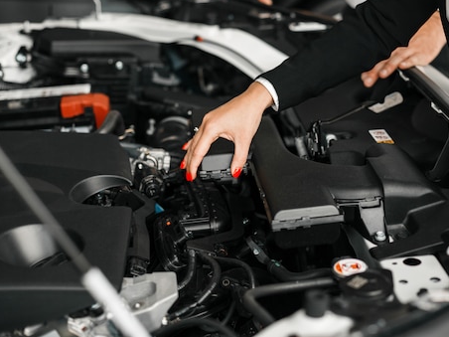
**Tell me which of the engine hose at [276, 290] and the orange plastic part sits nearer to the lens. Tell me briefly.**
The nearer one is the engine hose.

